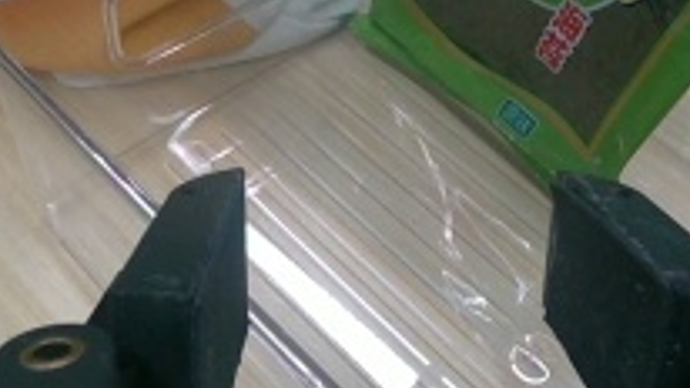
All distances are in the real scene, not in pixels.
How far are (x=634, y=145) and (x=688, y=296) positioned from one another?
0.449 feet

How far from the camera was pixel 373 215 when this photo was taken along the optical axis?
0.226m

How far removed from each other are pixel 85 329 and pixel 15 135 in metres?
0.175

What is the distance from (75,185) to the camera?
216 mm

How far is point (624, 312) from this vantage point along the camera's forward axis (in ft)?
0.267

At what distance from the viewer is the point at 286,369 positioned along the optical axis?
19.3 cm

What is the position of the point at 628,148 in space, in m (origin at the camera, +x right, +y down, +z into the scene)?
(0.077, -0.012, 0.199)

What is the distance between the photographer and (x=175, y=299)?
0.070 metres

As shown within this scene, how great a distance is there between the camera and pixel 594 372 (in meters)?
0.090

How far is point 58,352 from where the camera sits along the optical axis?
0.068 meters

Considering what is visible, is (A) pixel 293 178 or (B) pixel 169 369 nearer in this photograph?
(B) pixel 169 369

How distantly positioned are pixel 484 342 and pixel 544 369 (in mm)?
18

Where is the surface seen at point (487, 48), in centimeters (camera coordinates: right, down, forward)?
(4.4, -4.5, 22.4)

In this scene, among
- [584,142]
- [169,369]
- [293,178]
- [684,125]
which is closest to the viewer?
[169,369]

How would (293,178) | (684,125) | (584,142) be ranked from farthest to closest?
(684,125) → (293,178) → (584,142)

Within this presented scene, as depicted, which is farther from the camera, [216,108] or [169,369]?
[216,108]

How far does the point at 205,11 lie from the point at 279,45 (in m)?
0.035

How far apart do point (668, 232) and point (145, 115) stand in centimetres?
18.5

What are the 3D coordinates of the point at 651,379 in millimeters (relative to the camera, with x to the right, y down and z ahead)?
(32, 19, 76)

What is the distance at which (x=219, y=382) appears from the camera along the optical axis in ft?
0.262

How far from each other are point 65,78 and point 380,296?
0.124m

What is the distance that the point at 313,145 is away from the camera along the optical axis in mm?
238

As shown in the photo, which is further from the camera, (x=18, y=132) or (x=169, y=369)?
(x=18, y=132)
